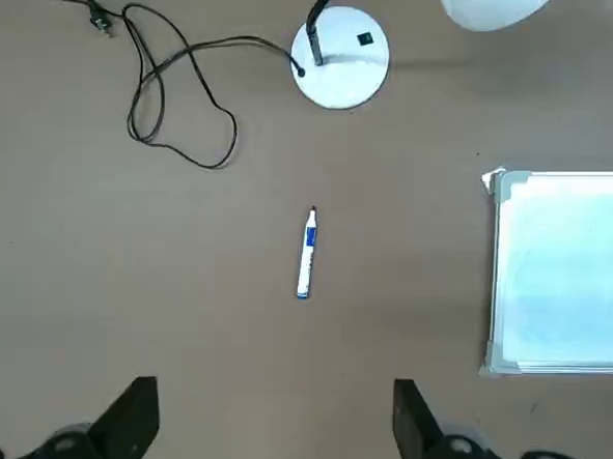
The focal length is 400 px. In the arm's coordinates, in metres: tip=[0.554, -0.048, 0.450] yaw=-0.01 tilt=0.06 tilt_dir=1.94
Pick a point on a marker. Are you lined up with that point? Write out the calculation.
Marker: pixel (310, 227)
Going straight down, the gripper lands at: (305, 268)
Offset right in the image ~ 0.007 m
Offset up in the image ~ 0.059 m
Image right, in the arm's axes = (cos(yaw), sin(yaw)) = (cos(-0.01), sin(-0.01)) = (1.000, -0.010)
Image up, in the arm's axes = (-sin(yaw), cos(yaw)) = (0.010, 1.000)
Move = offset right * image right + offset up * image up = 0.007 * (1.000, -0.010) + 0.059 * (0.010, 1.000) = (0.008, 0.059) m
New position = tip + move = (0.554, -0.048) + (0.008, 0.059) = (0.562, 0.011) m
Distance to move = sqrt(0.008**2 + 0.059**2) = 0.060 m
Lined up (within 0.02 m)? 0.060 >= 0.02, so no
